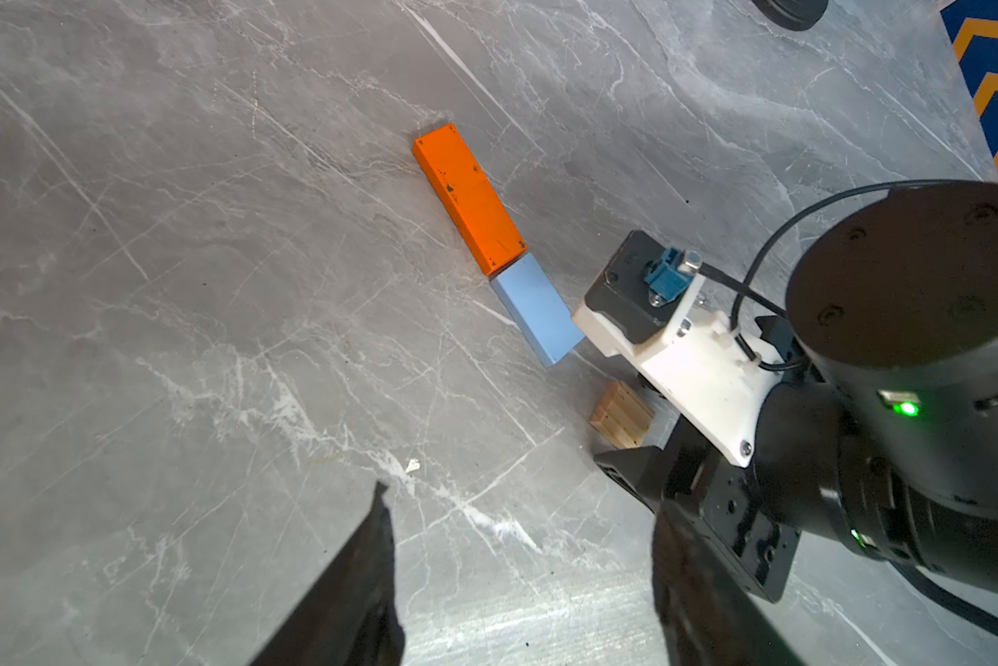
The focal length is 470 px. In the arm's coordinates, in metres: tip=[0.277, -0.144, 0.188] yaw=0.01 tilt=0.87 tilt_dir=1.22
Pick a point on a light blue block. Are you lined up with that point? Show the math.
Light blue block: pixel (522, 283)
Spot straight below the gripper: (403, 472)
Offset right in the image ≈ 0.061 m
Offset up in the image ≈ 0.098 m
Image right, in the arm's axes = (cos(yaw), sin(yaw)) = (cos(0.01), sin(0.01)) = (1.000, 0.010)
Image up, in the arm's axes = (-sin(yaw), cos(yaw)) = (-0.010, 1.000)
Move = offset right * image right + offset up * image up = 0.061 * (1.000, 0.010) + 0.098 * (-0.010, 1.000) = (0.060, 0.099) m
Goal = tip + move = (0.277, -0.144) + (0.060, 0.099) = (0.337, -0.045) m
Length of the move = sqrt(0.060^2 + 0.099^2) = 0.116 m
Lined up (within 0.02 m)? 0.116 >= 0.02, so no
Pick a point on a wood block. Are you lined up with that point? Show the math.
Wood block: pixel (624, 418)
Spot straight below the gripper: (403, 472)
Offset right in the image ≈ 0.127 m
Offset up in the image ≈ 0.026 m
Image right, in the arm's axes = (cos(yaw), sin(yaw)) = (cos(0.01), sin(0.01)) = (1.000, 0.010)
Image up, in the arm's axes = (-sin(yaw), cos(yaw)) = (-0.010, 1.000)
Move = offset right * image right + offset up * image up = 0.127 * (1.000, 0.010) + 0.026 * (-0.010, 1.000) = (0.127, 0.027) m
Goal = tip + move = (0.277, -0.144) + (0.127, 0.027) = (0.404, -0.117) m
Length of the move = sqrt(0.127^2 + 0.027^2) = 0.130 m
Lined up (within 0.02 m)? 0.130 >= 0.02, so no
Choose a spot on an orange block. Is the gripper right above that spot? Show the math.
Orange block: pixel (470, 198)
Spot straight below the gripper: (403, 472)
Offset right in the image ≈ 0.026 m
Offset up in the image ≈ 0.145 m
Image right, in the arm's axes = (cos(yaw), sin(yaw)) = (cos(0.01), sin(0.01)) = (1.000, 0.010)
Image up, in the arm's axes = (-sin(yaw), cos(yaw)) = (-0.010, 1.000)
Move = offset right * image right + offset up * image up = 0.026 * (1.000, 0.010) + 0.145 * (-0.010, 1.000) = (0.025, 0.145) m
Goal = tip + move = (0.277, -0.144) + (0.025, 0.145) = (0.302, 0.001) m
Length of the move = sqrt(0.025^2 + 0.145^2) = 0.147 m
Lined up (within 0.02 m)? 0.147 >= 0.02, so no
